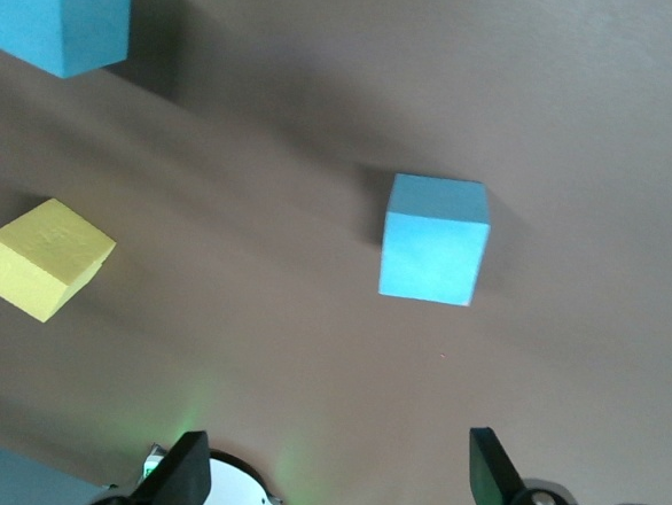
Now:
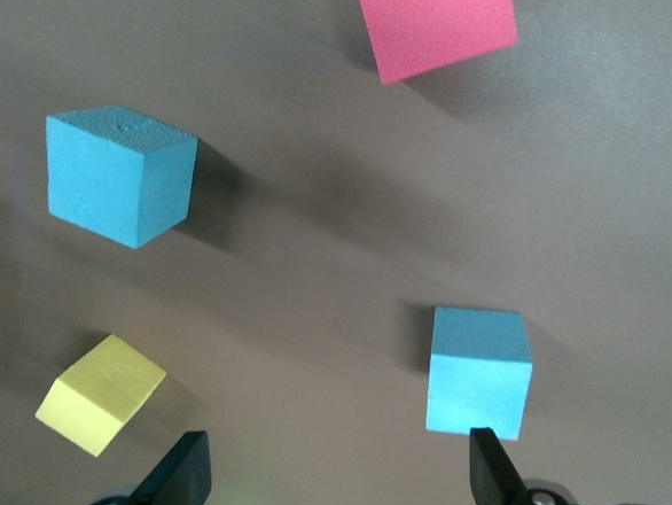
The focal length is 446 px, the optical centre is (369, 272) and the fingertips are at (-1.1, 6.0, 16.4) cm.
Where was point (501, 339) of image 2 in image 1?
[460, 203]
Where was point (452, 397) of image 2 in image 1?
[407, 259]
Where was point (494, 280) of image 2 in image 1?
[458, 146]
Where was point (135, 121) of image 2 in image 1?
out of view
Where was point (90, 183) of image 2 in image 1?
out of view
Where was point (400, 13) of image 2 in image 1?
out of view
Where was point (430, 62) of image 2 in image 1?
out of view
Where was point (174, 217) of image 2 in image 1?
[111, 52]
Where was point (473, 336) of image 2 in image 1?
[431, 199]
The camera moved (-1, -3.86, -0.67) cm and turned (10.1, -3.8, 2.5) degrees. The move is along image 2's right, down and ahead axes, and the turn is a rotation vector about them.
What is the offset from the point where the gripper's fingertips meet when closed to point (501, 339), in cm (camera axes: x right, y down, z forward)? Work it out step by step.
Match in image 1: (460, 203)
Lens distortion: small
With the camera's turn undone = (460, 203) rotated by (-10.1, 3.8, -2.5) degrees = (489, 277)
Parallax in y = 277 - 339 = -62 px
Pixels from centre = 277 - 272 = 5 px
Depth = (focal length * move down - pixels from centre * move ahead) / parallax = (446 * (-3.86) - 5 * (-0.67)) / (-62) = (-1721.56 - (-3.35)) / (-62) = -1718.21 / (-62) = 27.7 cm
Right of the camera = (x - centre x) * depth / focal length = (501 - 369) * 27.7 / 446 = 8.2 cm
Down from the camera = (y - centre y) * depth / focal length = (339 - 272) * 27.7 / 446 = 4.2 cm
Offset = (right, down, depth) - fingertips = (8.2, 4.2, 27.7) - (-1.1, 6.0, 16.4) = (9.3, -1.8, 11.3) cm
Would closing now pinch that exact spot? no
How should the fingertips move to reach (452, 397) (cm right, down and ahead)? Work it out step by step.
Match in image 1: (407, 259)
Lens distortion: small
With the camera's turn undone = (407, 259) rotated by (-10.1, 3.8, -2.5) degrees = (439, 336)
Parallax in y = 336 - 397 = -61 px
Pixels from centre = 336 - 272 = 64 px
Depth = (focal length * move down - pixels from centre * move ahead) / parallax = (446 * (-3.86) - 64 * (-0.67)) / (-61) = (-1721.56 - (-42.88)) / (-61) = -1678.68 / (-61) = 27.5 cm
Right of the camera = (x - centre x) * depth / focal length = (452 - 369) * 27.5 / 446 = 5.1 cm
Down from the camera = (y - centre y) * depth / focal length = (397 - 272) * 27.5 / 446 = 7.7 cm
Offset = (right, down, depth) - fingertips = (5.1, 7.7, 27.5) - (-1.1, 6.0, 16.4) = (6.2, 1.7, 11.1) cm
Would closing now pinch that exact spot? no
